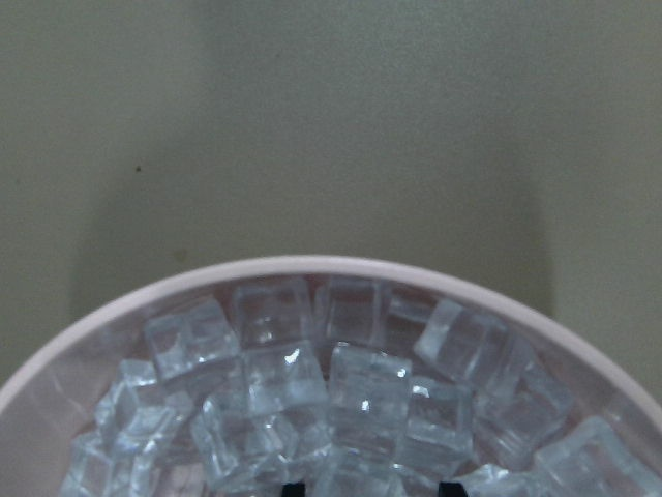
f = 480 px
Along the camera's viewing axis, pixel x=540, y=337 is 6 inches out.
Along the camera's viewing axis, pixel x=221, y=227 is 8 inches out.
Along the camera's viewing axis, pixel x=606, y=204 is 8 inches out.
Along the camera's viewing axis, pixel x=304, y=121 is 8 inches out.
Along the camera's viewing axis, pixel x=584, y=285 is 8 inches out.
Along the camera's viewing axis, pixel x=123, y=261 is 8 inches out.
